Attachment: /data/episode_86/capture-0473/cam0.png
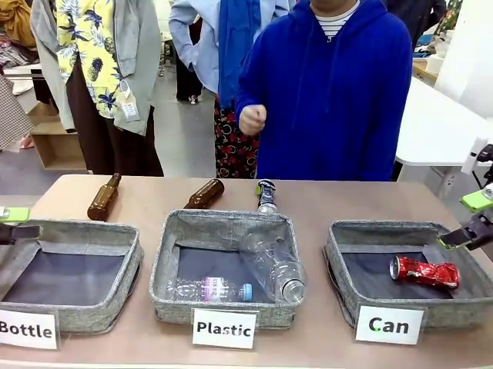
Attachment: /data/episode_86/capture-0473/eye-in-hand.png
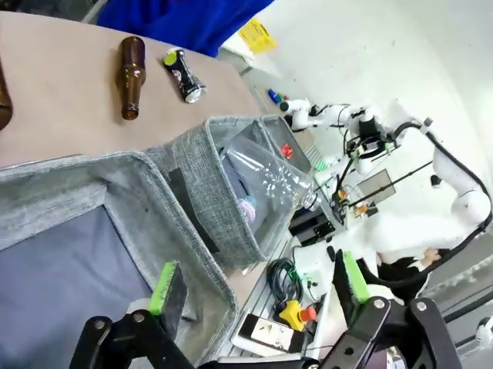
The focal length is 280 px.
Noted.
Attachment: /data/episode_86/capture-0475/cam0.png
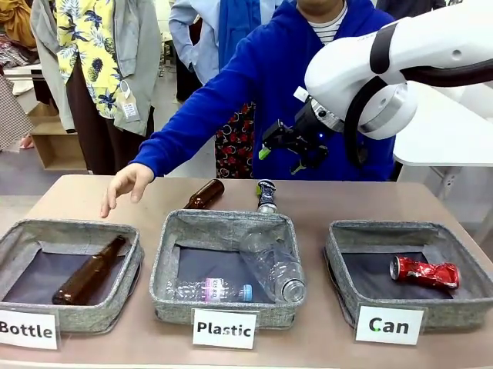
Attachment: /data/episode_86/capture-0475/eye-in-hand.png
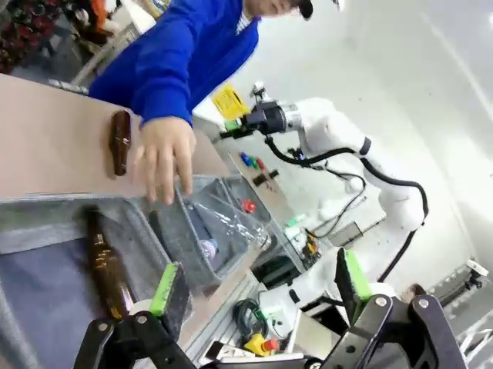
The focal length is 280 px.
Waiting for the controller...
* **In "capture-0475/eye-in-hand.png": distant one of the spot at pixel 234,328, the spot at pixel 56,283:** The spot at pixel 234,328
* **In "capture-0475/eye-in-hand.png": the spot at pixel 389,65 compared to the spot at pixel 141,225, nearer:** The spot at pixel 141,225
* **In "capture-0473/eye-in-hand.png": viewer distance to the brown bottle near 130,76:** 40 cm
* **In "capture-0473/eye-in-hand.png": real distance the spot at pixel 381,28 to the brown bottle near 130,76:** 298 cm
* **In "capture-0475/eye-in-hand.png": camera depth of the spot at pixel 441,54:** 161 cm
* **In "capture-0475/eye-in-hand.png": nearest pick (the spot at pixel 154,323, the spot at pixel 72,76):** The spot at pixel 154,323
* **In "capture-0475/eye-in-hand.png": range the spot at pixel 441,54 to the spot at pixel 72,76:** 275 cm
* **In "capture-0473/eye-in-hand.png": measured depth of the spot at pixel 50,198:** 24 cm
